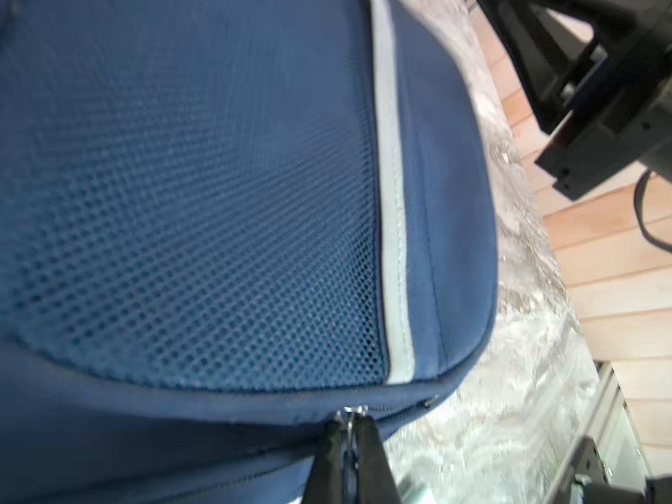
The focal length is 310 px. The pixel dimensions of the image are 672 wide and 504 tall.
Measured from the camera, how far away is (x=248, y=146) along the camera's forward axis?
0.082 metres

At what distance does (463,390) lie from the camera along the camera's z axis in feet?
0.987

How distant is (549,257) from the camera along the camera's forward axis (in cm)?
52.4

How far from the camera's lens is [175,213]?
6.8 cm

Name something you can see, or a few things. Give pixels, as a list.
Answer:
- mesh panel (180, 210)

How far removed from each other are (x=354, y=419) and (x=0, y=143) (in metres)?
0.095

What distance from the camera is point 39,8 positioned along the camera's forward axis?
2.64 inches

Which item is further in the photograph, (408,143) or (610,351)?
(610,351)

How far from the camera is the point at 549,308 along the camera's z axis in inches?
18.59

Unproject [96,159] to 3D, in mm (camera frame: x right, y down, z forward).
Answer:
(-47, -17, 64)

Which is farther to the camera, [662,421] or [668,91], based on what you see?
[662,421]

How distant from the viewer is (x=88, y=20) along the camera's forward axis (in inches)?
2.78

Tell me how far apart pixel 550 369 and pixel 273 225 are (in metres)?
0.490

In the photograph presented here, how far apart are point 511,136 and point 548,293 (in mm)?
273

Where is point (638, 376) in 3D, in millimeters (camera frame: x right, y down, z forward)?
(555, 212, 547)

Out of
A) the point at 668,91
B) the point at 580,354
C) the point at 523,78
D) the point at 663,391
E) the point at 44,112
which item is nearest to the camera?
the point at 44,112

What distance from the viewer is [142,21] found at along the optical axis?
75 millimetres

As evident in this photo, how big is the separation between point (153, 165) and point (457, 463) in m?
0.314
